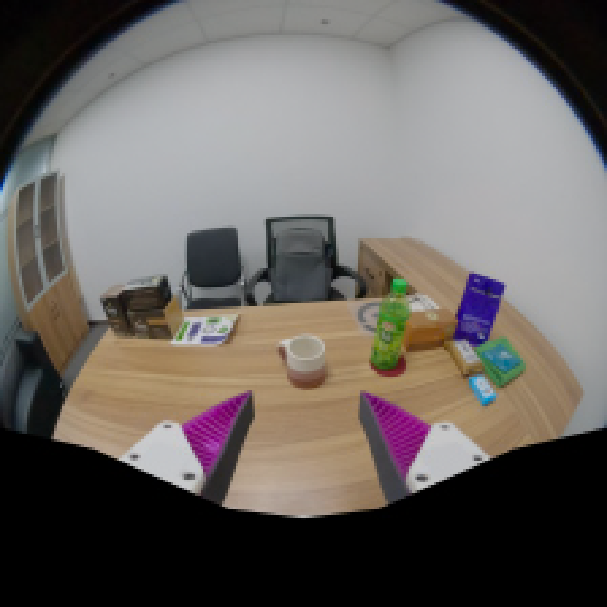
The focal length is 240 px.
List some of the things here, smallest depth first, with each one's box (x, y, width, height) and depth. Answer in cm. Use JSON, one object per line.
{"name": "blue small packet", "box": [469, 374, 27, 32], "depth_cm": 38.1}
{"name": "green plastic bottle", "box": [371, 279, 38, 92], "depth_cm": 42.6}
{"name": "brown snack package", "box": [444, 339, 41, 38], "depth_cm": 44.7}
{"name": "green snack package", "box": [474, 336, 52, 52], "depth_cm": 45.6}
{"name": "purple pouch bag", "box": [453, 274, 51, 73], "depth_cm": 48.7}
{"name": "white mug", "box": [279, 336, 46, 52], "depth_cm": 49.2}
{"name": "brown cardboard box", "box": [404, 309, 54, 43], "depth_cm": 49.6}
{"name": "brown cardboard box", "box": [100, 285, 33, 51], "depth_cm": 52.0}
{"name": "brown cardboard box", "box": [127, 295, 57, 44], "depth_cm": 55.8}
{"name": "white paper booklet", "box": [171, 314, 67, 33], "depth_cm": 61.6}
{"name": "gray backpack", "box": [271, 228, 60, 76], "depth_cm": 125.1}
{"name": "wooden cabinet", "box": [358, 241, 35, 57], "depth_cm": 126.0}
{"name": "black office chair", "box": [244, 217, 122, 89], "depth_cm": 126.2}
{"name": "black office chair", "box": [182, 228, 65, 81], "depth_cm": 144.1}

